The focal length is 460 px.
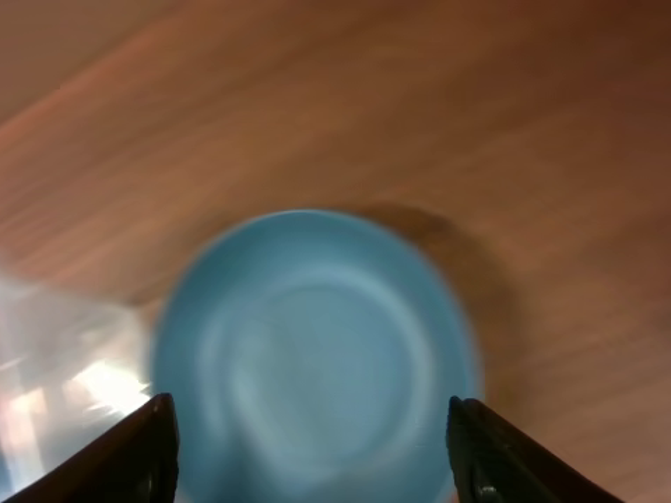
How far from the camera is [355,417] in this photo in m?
0.29

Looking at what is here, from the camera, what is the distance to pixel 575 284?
0.899 feet

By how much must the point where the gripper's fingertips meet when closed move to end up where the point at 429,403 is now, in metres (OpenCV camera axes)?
(0.061, 0.060, 0.188)

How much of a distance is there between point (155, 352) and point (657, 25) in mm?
377

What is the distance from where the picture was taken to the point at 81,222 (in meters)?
0.37

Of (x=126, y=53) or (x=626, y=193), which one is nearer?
(x=626, y=193)

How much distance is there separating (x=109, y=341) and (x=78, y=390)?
46 mm

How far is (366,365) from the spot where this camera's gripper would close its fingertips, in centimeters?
20.6

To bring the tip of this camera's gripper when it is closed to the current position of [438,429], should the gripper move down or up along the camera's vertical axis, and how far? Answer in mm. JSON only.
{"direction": "down", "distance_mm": 75}

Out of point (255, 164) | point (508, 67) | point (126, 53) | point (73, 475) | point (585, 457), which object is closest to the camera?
point (73, 475)

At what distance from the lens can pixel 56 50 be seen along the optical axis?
0.38m

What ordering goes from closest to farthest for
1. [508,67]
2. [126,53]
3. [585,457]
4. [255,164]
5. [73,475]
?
[73,475] → [585,457] → [508,67] → [255,164] → [126,53]

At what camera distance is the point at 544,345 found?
0.27 meters

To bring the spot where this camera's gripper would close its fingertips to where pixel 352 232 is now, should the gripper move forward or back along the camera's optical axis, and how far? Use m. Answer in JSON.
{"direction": "forward", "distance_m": 0.184}

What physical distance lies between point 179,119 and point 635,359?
0.36 m

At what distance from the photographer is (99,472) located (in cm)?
6.1

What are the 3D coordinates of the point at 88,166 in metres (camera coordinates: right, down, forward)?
(-0.211, -0.072, 0.380)

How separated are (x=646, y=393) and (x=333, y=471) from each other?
189 millimetres

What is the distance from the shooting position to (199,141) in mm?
355

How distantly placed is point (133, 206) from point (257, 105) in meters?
0.13

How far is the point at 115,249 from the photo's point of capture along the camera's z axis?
35.9 cm

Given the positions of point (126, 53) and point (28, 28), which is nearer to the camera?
point (28, 28)

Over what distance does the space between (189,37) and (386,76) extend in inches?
6.88

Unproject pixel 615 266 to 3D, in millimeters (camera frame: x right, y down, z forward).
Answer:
(165, 9, 270)

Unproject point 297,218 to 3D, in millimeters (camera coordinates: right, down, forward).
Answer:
(-24, -20, 281)

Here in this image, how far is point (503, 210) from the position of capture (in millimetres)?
291

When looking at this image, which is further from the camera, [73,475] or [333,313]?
[333,313]
